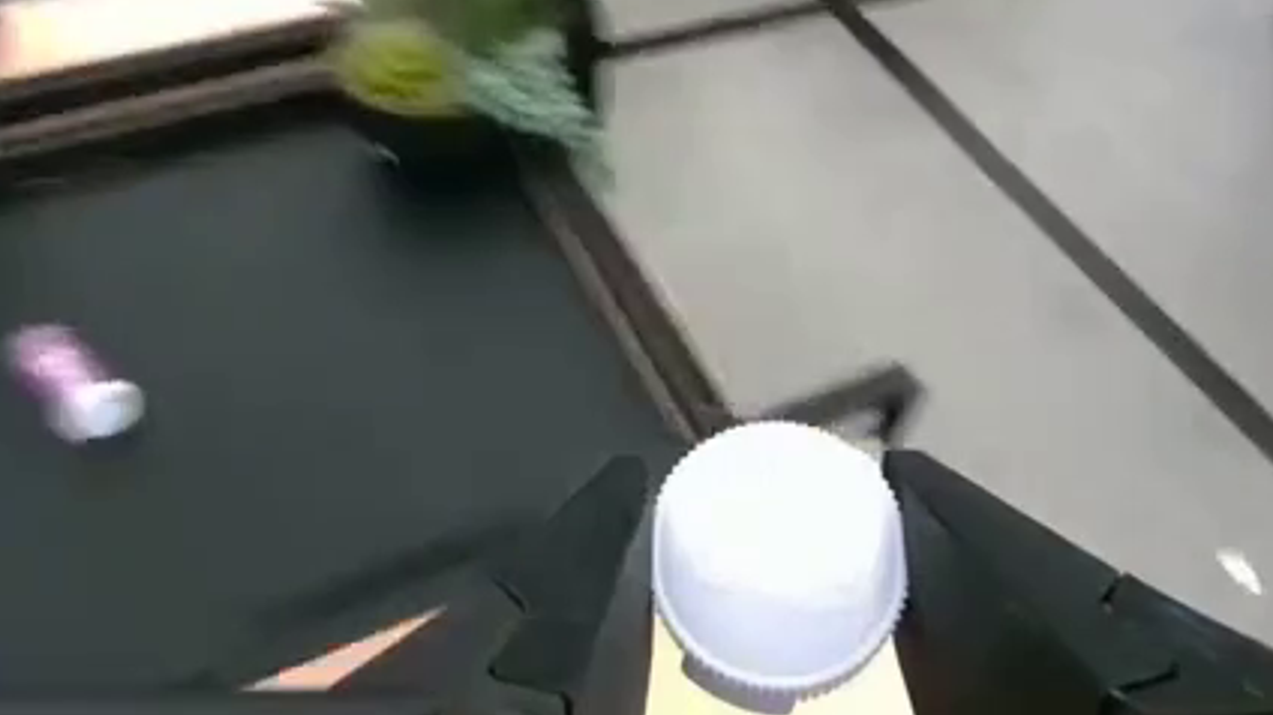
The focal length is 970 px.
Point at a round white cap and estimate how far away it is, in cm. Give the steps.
Position in the image: (779, 527)
Edge pixels: (780, 422), (780, 710)
Size in pixels = 710 − 422 = 288 px
True size ≈ 2.8 cm
Depth = focal length × true size / size in pixels = 970 × 2.8 / 288 = 9.4 cm
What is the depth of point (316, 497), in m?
0.436
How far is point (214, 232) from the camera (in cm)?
52.8
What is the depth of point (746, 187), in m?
1.848
